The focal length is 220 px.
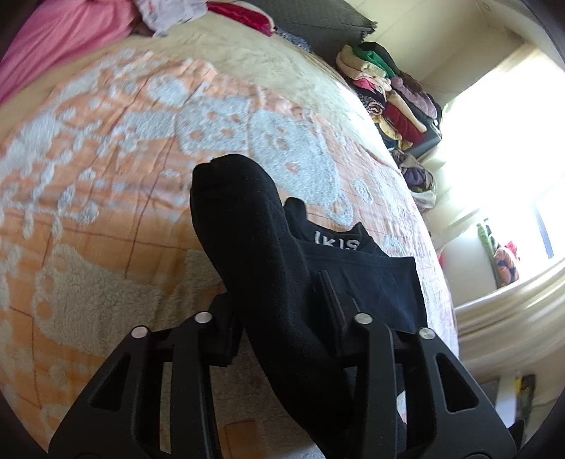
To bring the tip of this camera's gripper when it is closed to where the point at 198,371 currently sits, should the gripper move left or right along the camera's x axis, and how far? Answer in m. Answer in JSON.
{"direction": "left", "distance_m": 0.024}

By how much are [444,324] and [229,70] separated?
81.7 centimetres

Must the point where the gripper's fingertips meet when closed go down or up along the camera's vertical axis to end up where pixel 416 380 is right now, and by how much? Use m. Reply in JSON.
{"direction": "down", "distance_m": 0.017}

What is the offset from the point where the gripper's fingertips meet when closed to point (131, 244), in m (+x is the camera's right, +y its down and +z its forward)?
(-0.117, -0.019, 0.008)

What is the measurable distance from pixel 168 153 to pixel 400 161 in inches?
64.80

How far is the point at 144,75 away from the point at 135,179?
206 mm

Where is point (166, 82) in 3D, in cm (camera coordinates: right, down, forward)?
(-16.8, -20.7, 23.3)

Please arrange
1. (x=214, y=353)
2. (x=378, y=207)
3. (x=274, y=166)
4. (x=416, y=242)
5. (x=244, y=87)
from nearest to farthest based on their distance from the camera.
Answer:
(x=214, y=353)
(x=274, y=166)
(x=244, y=87)
(x=378, y=207)
(x=416, y=242)

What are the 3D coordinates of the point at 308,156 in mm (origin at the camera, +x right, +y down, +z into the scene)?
(45, -116, 357)

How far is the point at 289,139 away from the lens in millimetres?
346

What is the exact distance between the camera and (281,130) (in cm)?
35.1

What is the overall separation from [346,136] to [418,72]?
2288 mm

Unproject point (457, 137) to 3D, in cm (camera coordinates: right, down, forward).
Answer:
(153.7, -76.9, 132.7)

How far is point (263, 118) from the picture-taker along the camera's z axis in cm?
34.1

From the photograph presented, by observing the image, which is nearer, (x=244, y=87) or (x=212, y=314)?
(x=212, y=314)

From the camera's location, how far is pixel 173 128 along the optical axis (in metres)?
0.222

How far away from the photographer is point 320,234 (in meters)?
0.252

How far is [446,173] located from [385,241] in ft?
5.362

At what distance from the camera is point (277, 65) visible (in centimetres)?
58.8

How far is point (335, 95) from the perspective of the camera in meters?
0.792

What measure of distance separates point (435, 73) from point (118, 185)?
2884 millimetres

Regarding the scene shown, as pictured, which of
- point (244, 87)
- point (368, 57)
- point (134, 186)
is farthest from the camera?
point (368, 57)

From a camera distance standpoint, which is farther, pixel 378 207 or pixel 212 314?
pixel 378 207

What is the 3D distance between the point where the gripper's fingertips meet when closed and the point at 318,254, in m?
0.110

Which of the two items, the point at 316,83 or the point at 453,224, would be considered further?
the point at 453,224

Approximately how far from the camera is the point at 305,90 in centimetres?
58.3

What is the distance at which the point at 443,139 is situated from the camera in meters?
1.452
